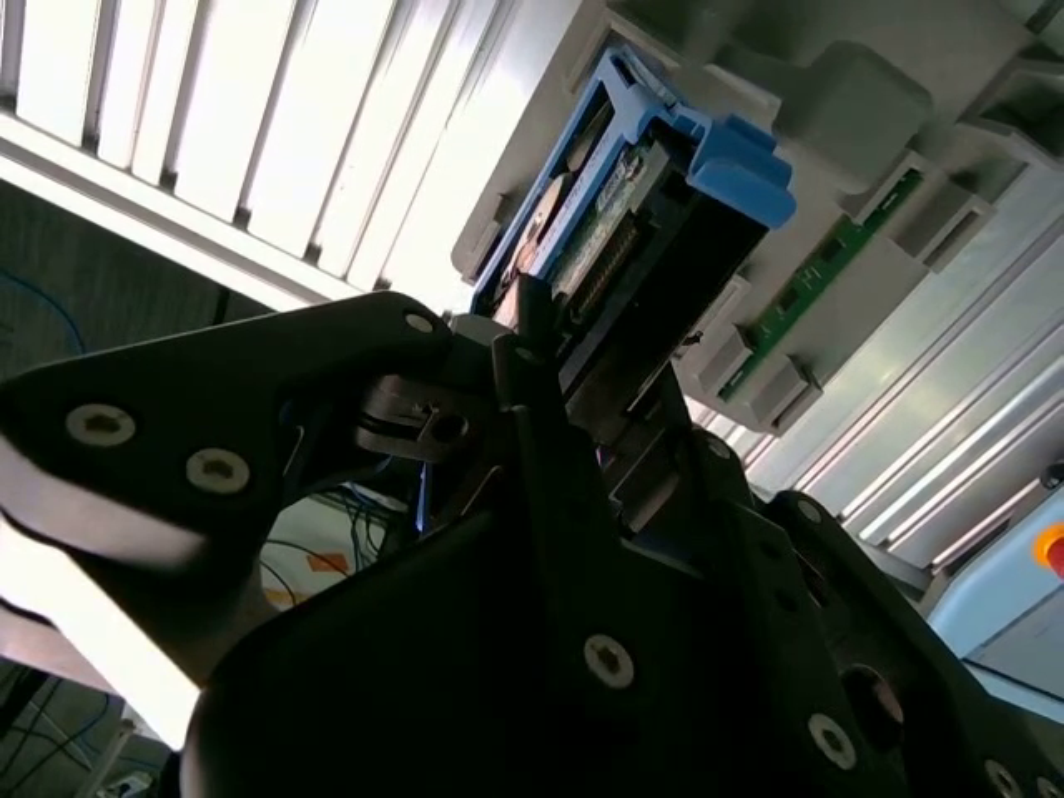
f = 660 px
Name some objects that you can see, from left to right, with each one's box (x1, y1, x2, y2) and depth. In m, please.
- green circuit board: [552, 140, 652, 296]; 0.145 m
- green circuit board: [718, 170, 923, 401]; 0.300 m

